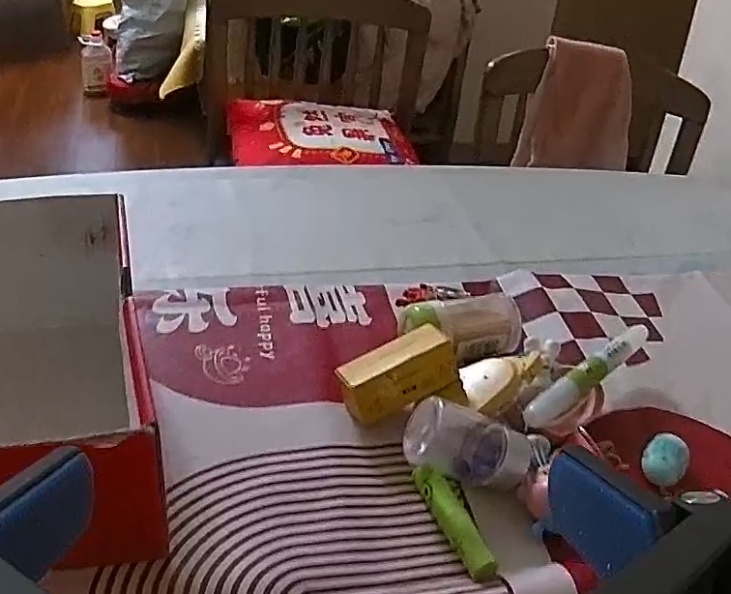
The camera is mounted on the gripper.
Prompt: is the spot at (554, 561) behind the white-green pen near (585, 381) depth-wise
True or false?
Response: false

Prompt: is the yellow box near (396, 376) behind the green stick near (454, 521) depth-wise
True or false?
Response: true

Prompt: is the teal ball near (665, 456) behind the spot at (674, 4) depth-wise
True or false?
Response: false

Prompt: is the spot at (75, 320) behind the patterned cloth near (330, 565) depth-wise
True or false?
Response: true

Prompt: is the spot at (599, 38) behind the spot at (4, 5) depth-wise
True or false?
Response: false

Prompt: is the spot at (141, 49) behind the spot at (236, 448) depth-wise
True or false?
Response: true

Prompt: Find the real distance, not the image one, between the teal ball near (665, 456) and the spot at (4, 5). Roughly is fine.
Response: 425 centimetres

